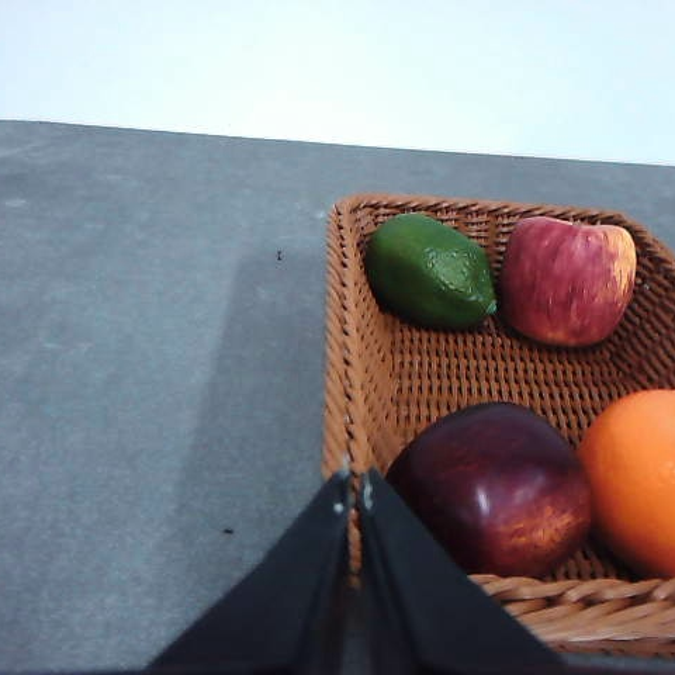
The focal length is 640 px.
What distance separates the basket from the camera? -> 332 mm
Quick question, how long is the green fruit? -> 81 mm
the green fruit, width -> 57 mm
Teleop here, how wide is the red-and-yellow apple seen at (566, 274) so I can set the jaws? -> 69 mm
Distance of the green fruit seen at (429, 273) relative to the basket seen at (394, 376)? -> 60 mm
